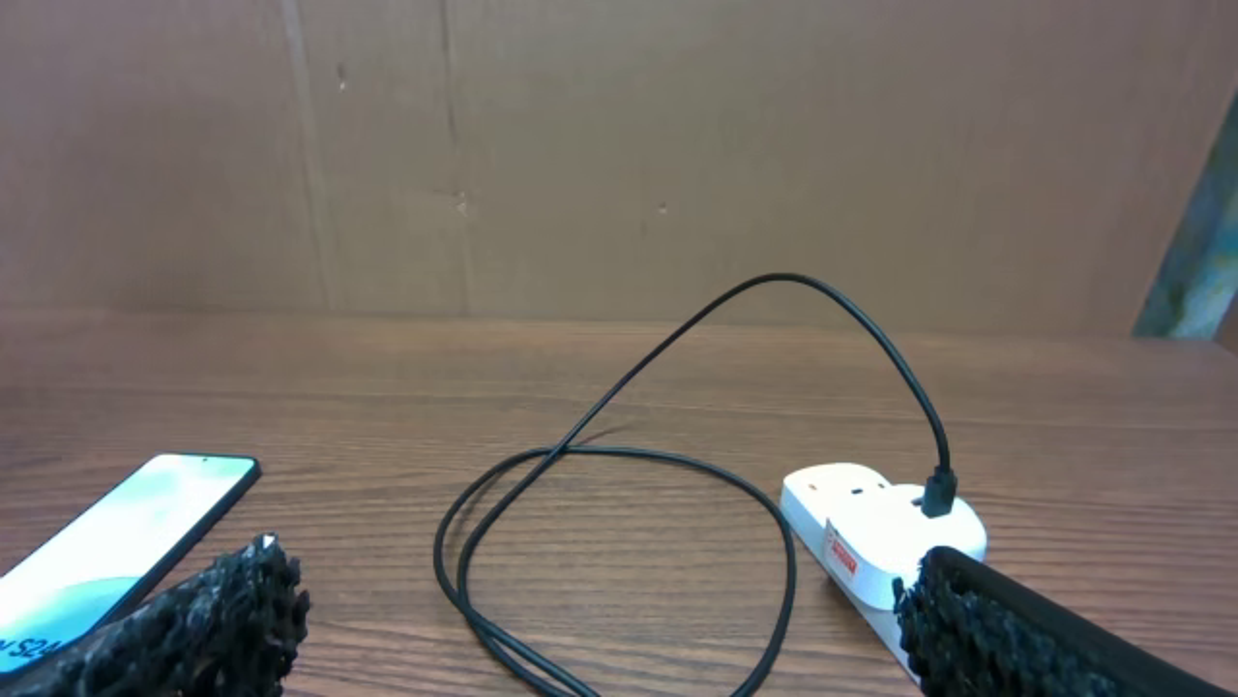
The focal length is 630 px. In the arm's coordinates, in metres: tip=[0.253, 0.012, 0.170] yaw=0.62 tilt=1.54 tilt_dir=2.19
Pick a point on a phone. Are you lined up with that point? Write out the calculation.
Phone: pixel (84, 579)
Spot straight below the gripper: below the image
Error right in the image ~ -0.270 m
Error up in the image ~ 0.160 m
Image right, in the arm's axes = (cos(yaw), sin(yaw)) = (cos(0.62), sin(0.62)) = (0.814, 0.581)
Image up, in the arm's axes = (-sin(yaw), cos(yaw)) = (-0.581, 0.814)
Move = error right * image right + error up * image up = -0.270 * (0.814, 0.581) + 0.160 * (-0.581, 0.814) = (-0.313, -0.027) m
Goal = tip + move = (0.253, 0.012) + (-0.313, -0.027) = (-0.060, -0.015) m
Distance to move = sqrt((-0.313)**2 + (-0.027)**2) = 0.314 m
Lined up (within 0.02 m)? 0.314 >= 0.02, so no
